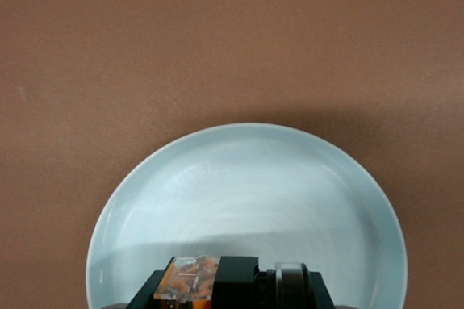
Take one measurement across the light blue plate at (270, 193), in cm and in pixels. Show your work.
True size ≈ 16.9 cm
Opposite edges: (101, 215), (400, 230)
Size in pixels = √((400 − 101)² + (230 − 215)²) = 299 px
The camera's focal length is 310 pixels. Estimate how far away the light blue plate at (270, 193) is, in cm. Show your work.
Depth = focal length × true size / size in pixels = 310 × 16.9 / 299 = 17.5 cm
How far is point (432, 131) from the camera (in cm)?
19.4
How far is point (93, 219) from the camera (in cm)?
19.0
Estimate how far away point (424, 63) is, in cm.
18.8
